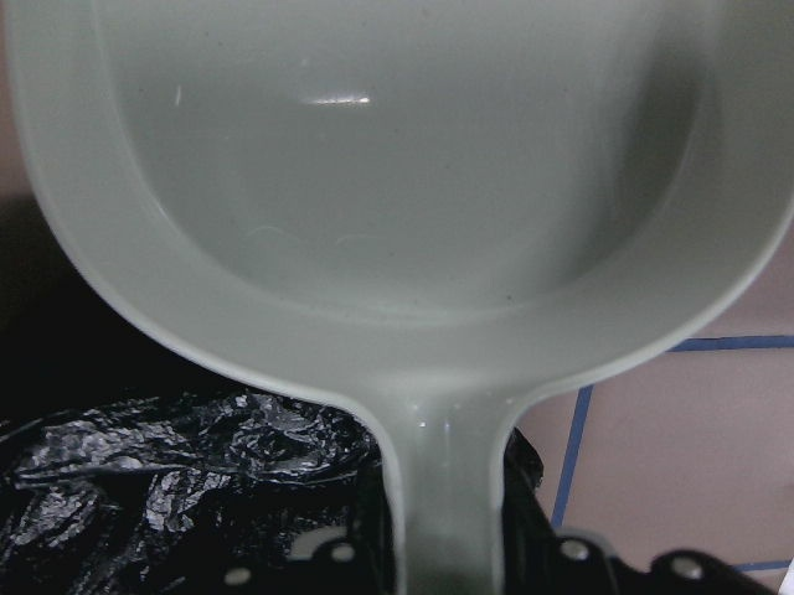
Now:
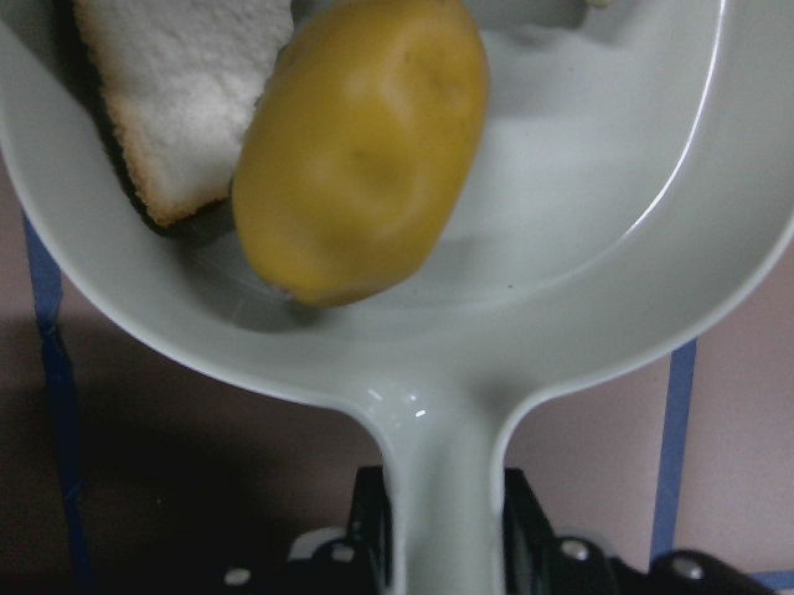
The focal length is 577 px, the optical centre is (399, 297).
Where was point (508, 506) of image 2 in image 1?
on the gripper
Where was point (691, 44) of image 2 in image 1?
out of view
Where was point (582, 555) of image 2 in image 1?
on the gripper
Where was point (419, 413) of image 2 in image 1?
moved
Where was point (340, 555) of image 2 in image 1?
on the gripper
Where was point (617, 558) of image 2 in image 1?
on the gripper
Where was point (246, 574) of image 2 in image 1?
on the gripper
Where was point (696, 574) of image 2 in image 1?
on the gripper
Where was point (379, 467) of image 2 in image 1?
on the gripper
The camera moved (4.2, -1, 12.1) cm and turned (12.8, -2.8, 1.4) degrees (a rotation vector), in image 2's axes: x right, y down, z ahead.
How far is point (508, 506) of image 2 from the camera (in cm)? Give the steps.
In image 1: it moves with the camera, so can't triangulate
Depth ~ 14.0 cm
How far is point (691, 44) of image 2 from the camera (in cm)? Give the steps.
In image 1: out of view, so can't triangulate
Depth ~ 18.7 cm
